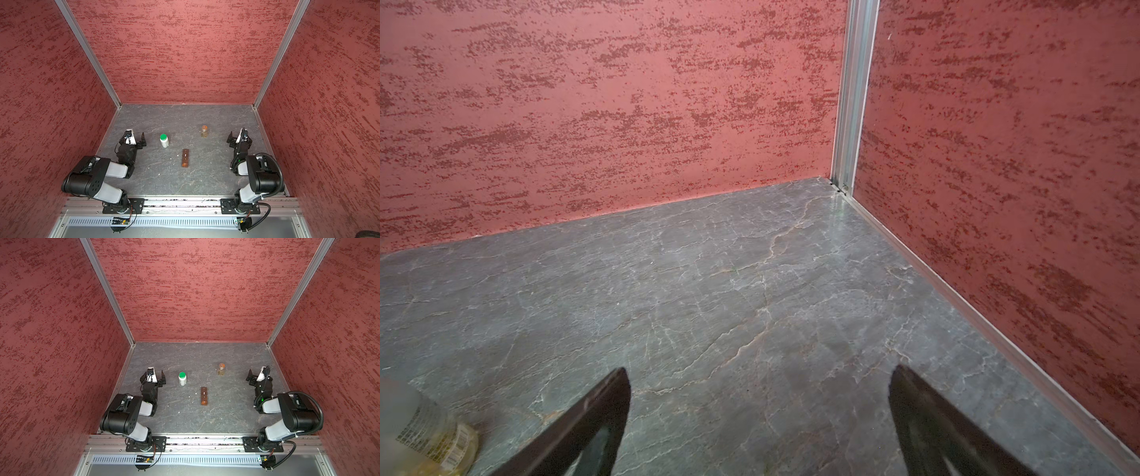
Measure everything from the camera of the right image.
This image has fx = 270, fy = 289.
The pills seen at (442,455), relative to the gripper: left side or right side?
left
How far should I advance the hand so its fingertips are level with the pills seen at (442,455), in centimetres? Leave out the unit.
3.1
